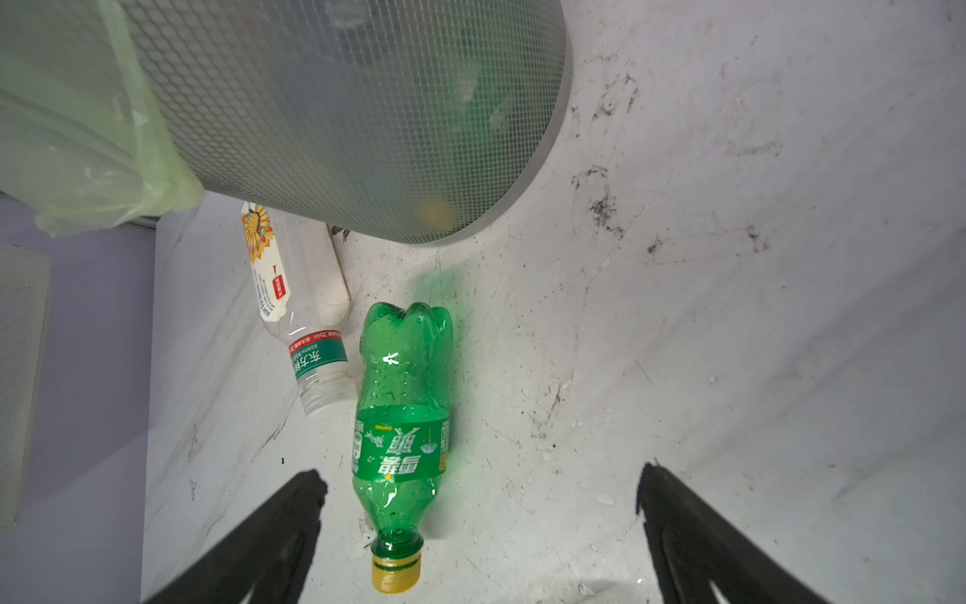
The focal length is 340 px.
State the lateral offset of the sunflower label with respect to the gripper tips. Left: 6.9 inches
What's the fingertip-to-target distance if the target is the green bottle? 4.6 inches
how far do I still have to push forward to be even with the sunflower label 7.6 inches
